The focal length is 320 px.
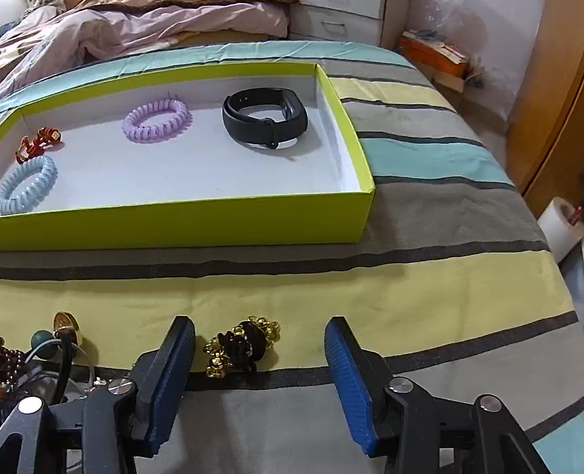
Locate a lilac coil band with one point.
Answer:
(157, 120)

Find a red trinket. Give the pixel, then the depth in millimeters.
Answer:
[39, 142], 191 millimeters

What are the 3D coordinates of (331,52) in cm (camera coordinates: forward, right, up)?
(32.0, 5.0, 21.3)

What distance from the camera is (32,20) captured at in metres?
1.34

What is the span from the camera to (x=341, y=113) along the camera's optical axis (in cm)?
17.3

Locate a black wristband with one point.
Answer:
(265,118)

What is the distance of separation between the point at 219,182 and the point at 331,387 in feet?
0.40

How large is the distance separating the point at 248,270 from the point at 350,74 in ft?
0.79

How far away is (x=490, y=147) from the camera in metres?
1.17

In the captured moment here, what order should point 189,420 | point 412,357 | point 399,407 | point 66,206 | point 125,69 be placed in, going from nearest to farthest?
point 399,407, point 189,420, point 412,357, point 66,206, point 125,69

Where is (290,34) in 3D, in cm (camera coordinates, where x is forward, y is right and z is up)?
(112.2, 1.7, 83.7)

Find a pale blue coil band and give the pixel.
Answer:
(28, 185)

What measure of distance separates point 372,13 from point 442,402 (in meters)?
1.21

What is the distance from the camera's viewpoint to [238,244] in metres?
0.14

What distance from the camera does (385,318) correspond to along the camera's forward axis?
13.0 centimetres

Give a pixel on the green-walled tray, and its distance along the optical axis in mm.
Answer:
[157, 225], 128 mm

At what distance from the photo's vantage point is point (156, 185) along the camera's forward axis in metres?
0.17

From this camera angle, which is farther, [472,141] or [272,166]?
[472,141]

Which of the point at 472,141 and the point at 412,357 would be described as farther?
the point at 472,141

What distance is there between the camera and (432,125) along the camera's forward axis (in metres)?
0.23

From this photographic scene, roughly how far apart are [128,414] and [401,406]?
0.07 metres

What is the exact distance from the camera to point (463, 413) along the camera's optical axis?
68 millimetres
